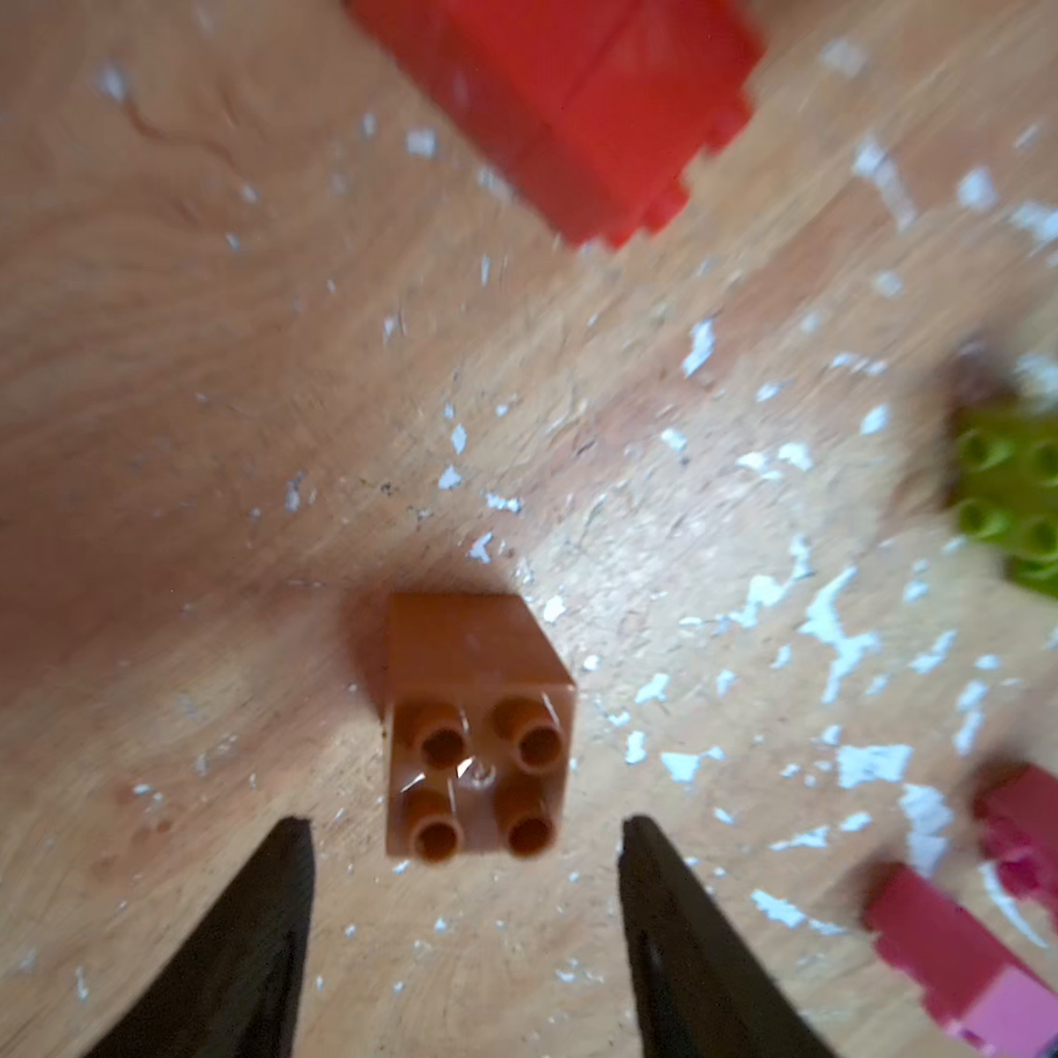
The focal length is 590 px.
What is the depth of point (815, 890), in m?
0.172
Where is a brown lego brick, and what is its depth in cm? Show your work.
Location: (479, 718)
Endpoints: (385, 728), (571, 728)
Apparent size = 571 − 385 = 186 px
Physical size ≈ 3.1 cm
Depth = focal length × physical size ÷ apparent size = 590 × 3.1 ÷ 186 = 9.8 cm
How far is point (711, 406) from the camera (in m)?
0.134
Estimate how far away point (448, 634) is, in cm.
11.5
